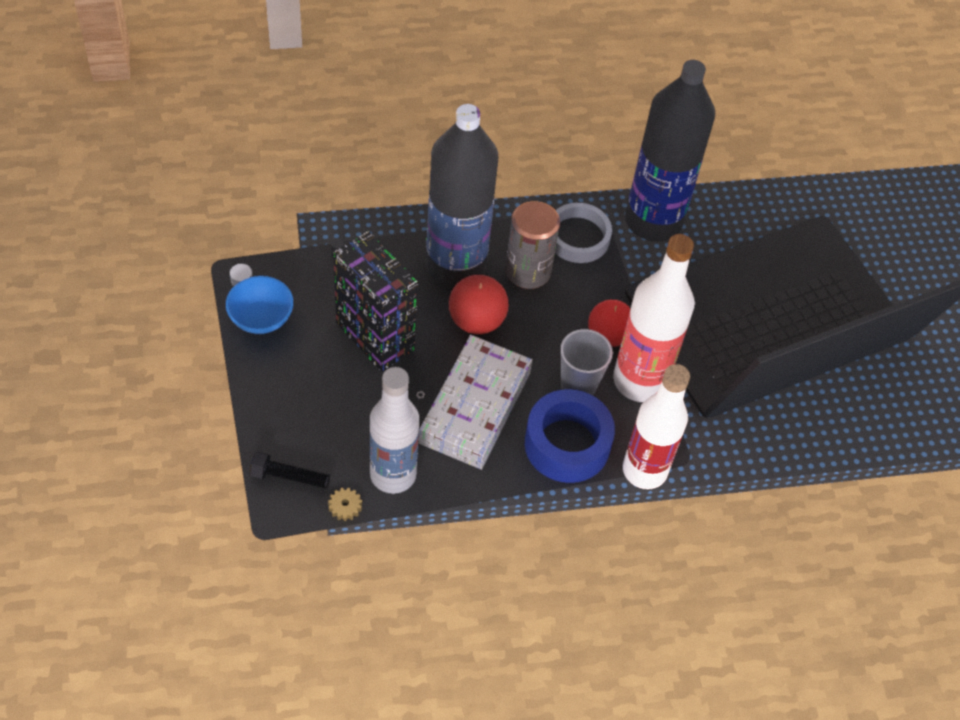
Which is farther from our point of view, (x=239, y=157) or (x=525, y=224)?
(x=239, y=157)

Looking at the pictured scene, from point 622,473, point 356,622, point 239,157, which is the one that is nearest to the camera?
point 622,473

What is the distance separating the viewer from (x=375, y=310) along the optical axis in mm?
1796

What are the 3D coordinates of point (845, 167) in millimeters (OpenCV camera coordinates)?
(814, -429, 3117)

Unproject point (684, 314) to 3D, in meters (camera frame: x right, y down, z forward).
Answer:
(0.255, -0.057, 1.746)

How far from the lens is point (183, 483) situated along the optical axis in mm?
2587

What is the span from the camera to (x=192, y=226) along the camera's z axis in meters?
2.91

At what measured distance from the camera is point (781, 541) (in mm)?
2600

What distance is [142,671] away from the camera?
2388 mm

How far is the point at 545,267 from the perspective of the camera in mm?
1957

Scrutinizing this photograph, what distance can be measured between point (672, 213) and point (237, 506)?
3.392ft

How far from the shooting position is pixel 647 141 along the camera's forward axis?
191.6 cm

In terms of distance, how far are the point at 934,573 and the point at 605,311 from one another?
41.58 inches

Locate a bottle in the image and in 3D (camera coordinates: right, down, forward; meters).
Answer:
[656,324], at (0.221, -0.044, 1.749)

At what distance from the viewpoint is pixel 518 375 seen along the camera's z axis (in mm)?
1868

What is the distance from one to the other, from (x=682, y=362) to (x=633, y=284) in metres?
0.14

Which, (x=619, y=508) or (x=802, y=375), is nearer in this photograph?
(x=802, y=375)

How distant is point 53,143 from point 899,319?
76.19 inches
